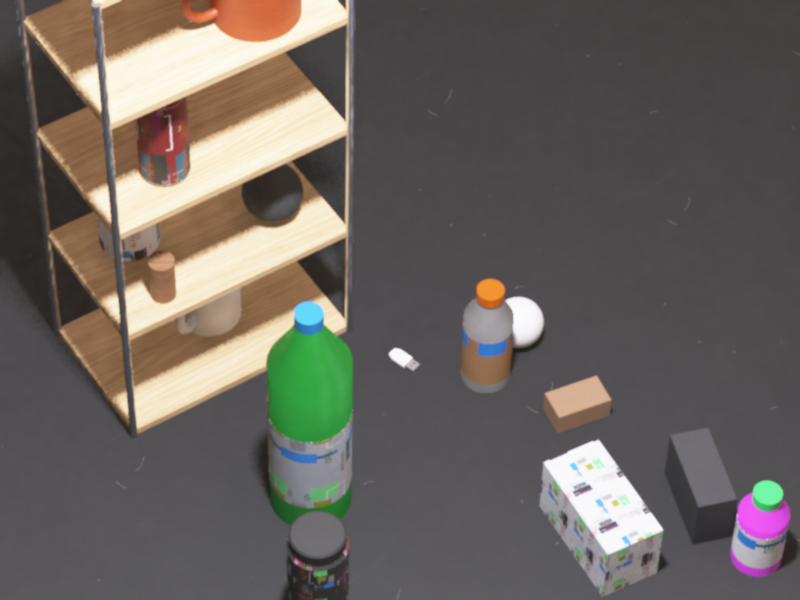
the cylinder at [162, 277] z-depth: 3.07 meters
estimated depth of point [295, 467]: 3.05 meters
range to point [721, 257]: 3.38 meters
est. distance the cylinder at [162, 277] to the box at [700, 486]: 0.61 meters
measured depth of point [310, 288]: 3.33 meters
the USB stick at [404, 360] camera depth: 3.27 meters
